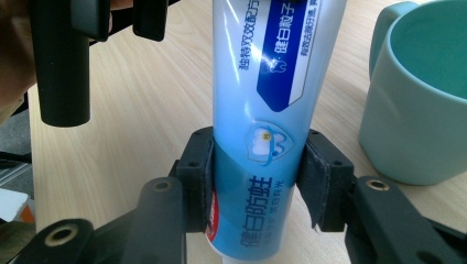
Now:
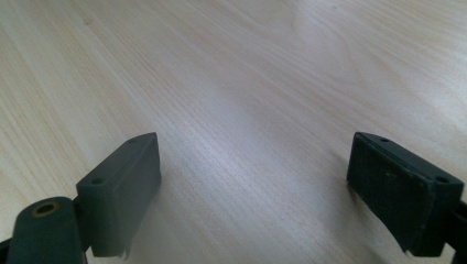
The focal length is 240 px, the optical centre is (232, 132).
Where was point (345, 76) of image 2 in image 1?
out of view
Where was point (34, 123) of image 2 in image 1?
out of view
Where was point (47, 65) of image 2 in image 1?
out of view
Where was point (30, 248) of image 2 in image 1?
on the gripper
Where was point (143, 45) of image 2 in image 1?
out of view
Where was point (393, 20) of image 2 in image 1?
out of view
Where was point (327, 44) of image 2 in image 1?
out of view
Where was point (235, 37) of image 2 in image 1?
out of view
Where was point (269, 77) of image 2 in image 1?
out of view
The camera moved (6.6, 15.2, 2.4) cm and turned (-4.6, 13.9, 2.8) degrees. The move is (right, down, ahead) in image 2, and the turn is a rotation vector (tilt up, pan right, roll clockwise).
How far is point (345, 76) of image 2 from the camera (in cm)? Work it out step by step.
Match in image 1: out of view, so can't triangulate
Depth: about 13.1 cm
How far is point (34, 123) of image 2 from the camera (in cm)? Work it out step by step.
Match in image 1: out of view, so can't triangulate
Depth: about 12.0 cm
